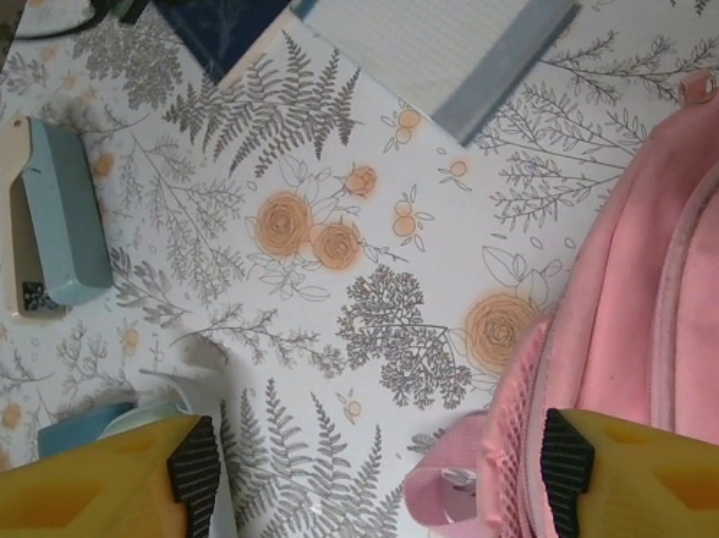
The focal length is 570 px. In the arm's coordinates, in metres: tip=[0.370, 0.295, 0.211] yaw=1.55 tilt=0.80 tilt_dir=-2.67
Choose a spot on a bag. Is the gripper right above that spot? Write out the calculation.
Bag: pixel (687, 326)
Where the gripper would land: (533, 394)
Error right in the picture ≈ 0.054 m
Error up in the picture ≈ 0.022 m
Picture right, in the arm's axes = (cos(yaw), sin(yaw)) = (cos(1.55), sin(1.55)) = (0.021, 1.000)
Picture up, in the arm's axes = (-sin(yaw), cos(yaw)) = (-1.000, 0.021)
Move = error right * picture right + error up * picture up = 0.054 * (0.021, 1.000) + 0.022 * (-1.000, 0.021) = (-0.021, 0.054) m
Goal = tip + move = (0.370, 0.295) + (-0.021, 0.054) = (0.349, 0.349) m
Distance to move = sqrt((-0.021)^2 + 0.054^2) = 0.058 m
Lined up (within 0.02 m)? 0.058 >= 0.02, so no
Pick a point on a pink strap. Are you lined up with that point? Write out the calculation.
Pink strap: pixel (456, 449)
Where the gripper would land: (533, 394)
Error right in the picture ≈ -0.047 m
Error up in the picture ≈ -0.028 m
Picture right, in the arm's axes = (cos(yaw), sin(yaw)) = (cos(1.55), sin(1.55)) = (0.021, 1.000)
Picture up, in the arm's axes = (-sin(yaw), cos(yaw)) = (-1.000, 0.021)
Move = error right * picture right + error up * picture up = -0.047 * (0.021, 1.000) + (-0.028) * (-1.000, 0.021) = (0.027, -0.048) m
Goal = tip + move = (0.370, 0.295) + (0.027, -0.048) = (0.397, 0.247) m
Distance to move = sqrt(0.027^2 + (-0.048)^2) = 0.055 m
Lined up (within 0.02 m)? 0.055 >= 0.02, so no
